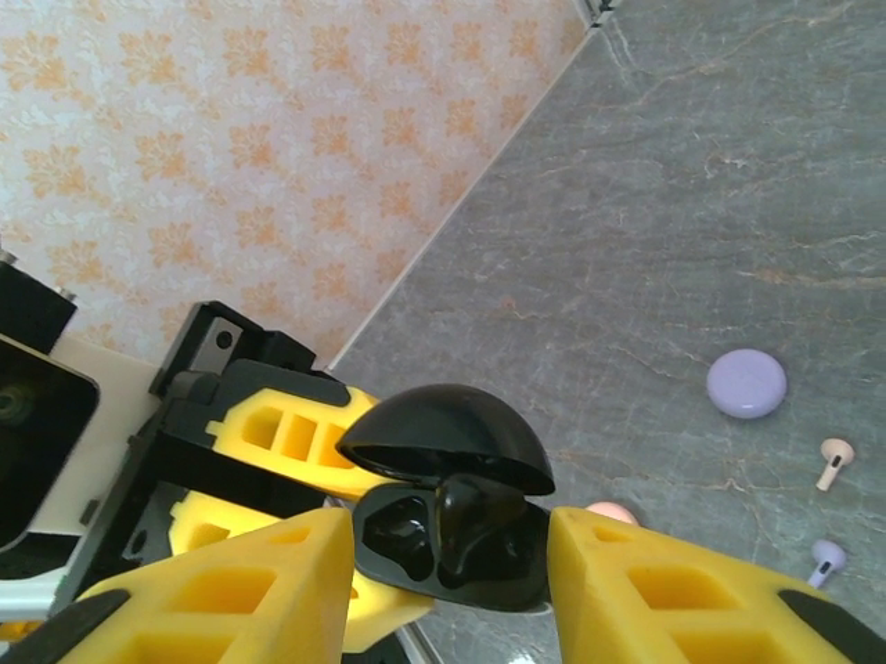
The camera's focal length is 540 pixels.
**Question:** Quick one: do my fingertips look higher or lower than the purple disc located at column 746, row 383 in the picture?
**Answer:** lower

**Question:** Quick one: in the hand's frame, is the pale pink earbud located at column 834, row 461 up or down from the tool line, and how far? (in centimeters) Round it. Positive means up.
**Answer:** -14

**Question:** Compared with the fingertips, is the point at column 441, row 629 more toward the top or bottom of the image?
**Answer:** bottom

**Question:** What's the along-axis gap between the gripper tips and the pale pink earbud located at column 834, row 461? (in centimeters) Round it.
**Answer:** 19

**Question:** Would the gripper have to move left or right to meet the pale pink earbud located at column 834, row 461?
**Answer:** right

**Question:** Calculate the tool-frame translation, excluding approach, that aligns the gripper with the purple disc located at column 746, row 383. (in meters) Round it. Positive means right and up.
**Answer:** [0.20, -0.12]

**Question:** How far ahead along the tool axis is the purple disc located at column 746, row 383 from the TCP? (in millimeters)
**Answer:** 243

